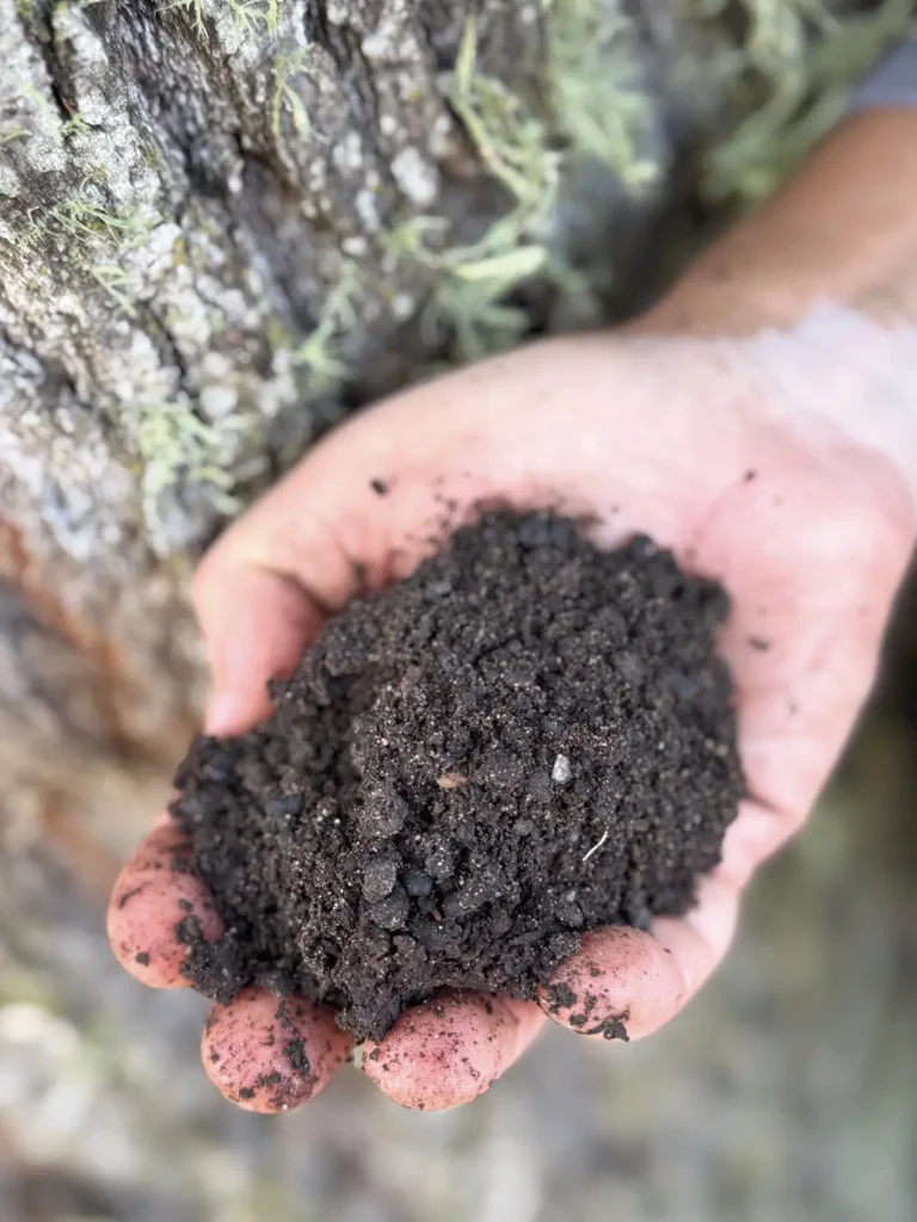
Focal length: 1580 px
Prompt: Estimate the distance from the camera to the pile of dark soil at (471, 775). Answer in cm. Number only.
Response: 21.1

Prompt: What's the span of the pile of dark soil at (471, 775) along its longest direction? Answer in cm. Number only.
Response: 9.0

